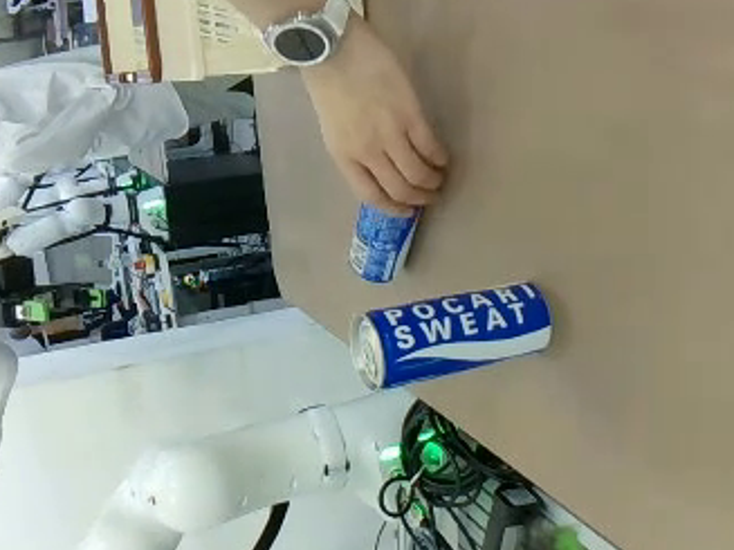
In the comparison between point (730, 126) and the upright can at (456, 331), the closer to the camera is point (730, 126).
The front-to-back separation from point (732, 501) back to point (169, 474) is 53 cm.
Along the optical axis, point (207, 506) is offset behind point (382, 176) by 29 cm.
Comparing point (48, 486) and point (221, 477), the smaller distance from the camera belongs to point (221, 477).
